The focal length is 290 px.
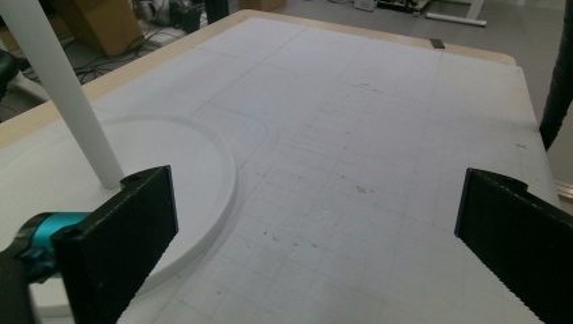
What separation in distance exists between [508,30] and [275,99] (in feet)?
9.916

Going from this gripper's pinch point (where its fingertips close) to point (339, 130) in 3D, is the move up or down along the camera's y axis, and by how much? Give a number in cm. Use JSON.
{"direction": "up", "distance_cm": 4.3}

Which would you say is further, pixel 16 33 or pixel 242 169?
pixel 242 169

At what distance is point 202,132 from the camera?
11.96 inches

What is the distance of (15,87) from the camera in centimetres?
142.4

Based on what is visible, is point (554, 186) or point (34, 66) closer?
point (34, 66)

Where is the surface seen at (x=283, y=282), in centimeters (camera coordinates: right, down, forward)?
(-0.2, 8.2, 20.0)

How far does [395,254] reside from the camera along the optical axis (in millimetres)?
218

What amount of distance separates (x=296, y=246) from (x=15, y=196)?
0.752 ft

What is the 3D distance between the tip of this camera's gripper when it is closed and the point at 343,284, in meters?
0.119

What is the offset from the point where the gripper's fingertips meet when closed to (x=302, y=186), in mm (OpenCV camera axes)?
(4, 15, 152)

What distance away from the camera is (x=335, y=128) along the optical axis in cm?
33.3

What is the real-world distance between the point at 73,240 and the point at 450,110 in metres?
0.410

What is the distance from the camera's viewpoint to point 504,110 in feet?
1.228

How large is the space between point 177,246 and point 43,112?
28.0 cm

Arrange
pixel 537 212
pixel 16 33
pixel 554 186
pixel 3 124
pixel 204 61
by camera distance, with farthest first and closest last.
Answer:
pixel 204 61
pixel 3 124
pixel 554 186
pixel 16 33
pixel 537 212

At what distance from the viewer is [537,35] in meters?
2.383

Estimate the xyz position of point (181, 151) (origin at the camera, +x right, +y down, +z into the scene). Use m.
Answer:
(-0.101, -0.010, 0.282)

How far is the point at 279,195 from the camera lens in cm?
25.8

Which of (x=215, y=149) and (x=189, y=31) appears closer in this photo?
(x=215, y=149)

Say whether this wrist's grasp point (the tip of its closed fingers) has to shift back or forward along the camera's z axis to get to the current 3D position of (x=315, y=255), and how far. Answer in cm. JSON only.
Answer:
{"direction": "forward", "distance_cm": 10.2}

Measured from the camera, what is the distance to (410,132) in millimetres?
331

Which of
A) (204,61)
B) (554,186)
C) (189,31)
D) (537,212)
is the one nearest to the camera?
(537,212)

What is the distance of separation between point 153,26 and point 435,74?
88.58 inches

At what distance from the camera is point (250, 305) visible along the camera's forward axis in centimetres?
18.8

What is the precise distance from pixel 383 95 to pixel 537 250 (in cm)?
35.6

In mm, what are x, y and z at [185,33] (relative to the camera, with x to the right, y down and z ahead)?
(-713, -913, 2062)
